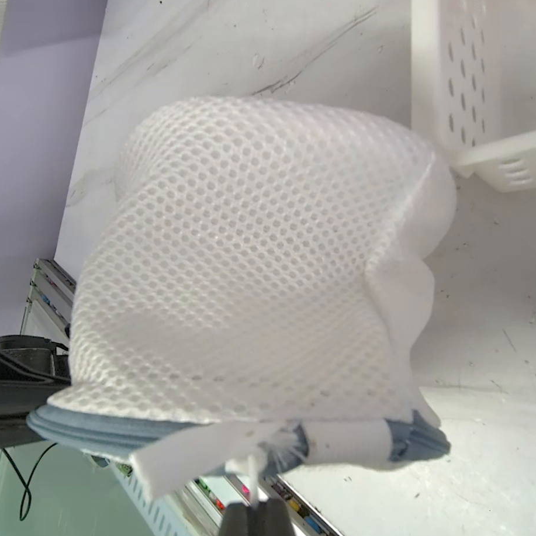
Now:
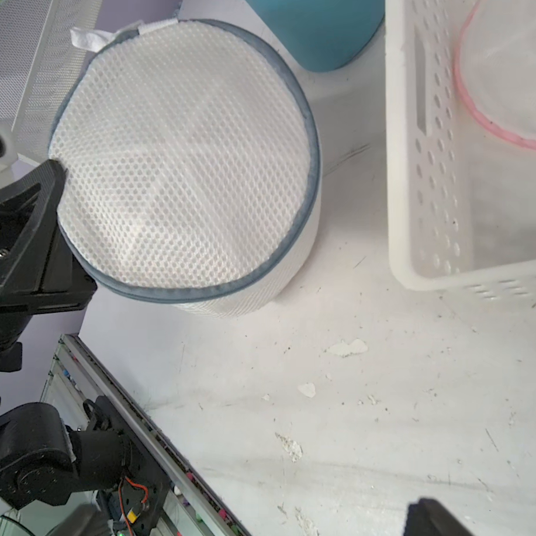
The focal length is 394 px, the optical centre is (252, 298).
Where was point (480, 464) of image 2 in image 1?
[495, 366]
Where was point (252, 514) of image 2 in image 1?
hidden
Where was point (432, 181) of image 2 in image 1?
[462, 35]
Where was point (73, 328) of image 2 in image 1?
[48, 251]
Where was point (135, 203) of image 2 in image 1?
moved
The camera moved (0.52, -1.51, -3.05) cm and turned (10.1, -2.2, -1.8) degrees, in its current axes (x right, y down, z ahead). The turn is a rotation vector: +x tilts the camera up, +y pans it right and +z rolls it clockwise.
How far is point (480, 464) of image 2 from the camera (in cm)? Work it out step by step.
Same point in image 1: (495, 366)
Lens distortion: small, but non-square pixels can throw off triangulation
Estimated depth ≈ 22.9 cm
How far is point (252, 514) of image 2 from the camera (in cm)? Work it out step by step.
Same point in image 1: hidden, so can't triangulate
Estimated depth ≈ 34.0 cm
